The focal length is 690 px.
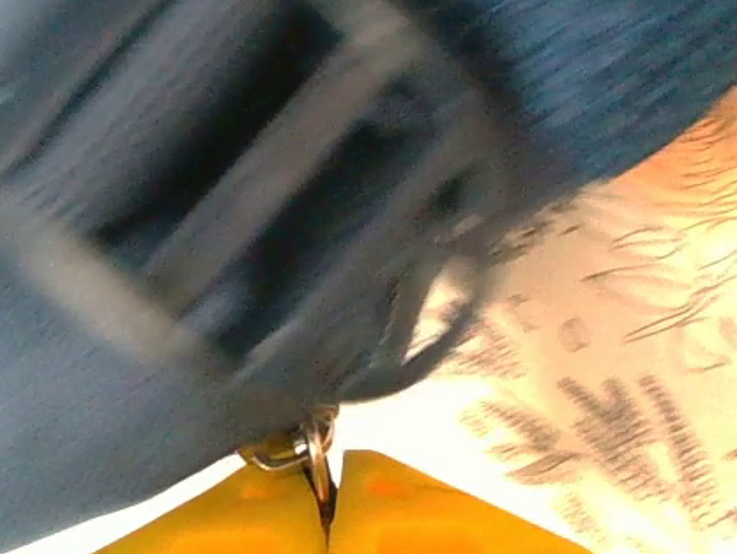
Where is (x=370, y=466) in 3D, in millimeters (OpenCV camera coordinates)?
(0, 23, 88)

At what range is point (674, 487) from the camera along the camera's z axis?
12.6 cm

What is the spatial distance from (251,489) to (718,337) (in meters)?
0.087

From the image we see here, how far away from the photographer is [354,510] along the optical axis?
7.6 centimetres

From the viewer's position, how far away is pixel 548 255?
0.433 ft

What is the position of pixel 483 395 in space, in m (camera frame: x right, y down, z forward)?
(0.022, 0.022, 0.135)

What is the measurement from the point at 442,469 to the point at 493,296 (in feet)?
0.114

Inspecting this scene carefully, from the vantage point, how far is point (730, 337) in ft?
0.405

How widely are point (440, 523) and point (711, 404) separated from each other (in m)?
0.072

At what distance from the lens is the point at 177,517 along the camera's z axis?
2.92 inches

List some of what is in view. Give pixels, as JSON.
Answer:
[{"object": "grey buckle", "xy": [228, 156]}, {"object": "small metal ring", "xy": [310, 445]}]

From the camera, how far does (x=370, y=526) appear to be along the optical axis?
0.239ft

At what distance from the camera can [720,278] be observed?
12.4 cm

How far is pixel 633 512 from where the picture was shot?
127mm
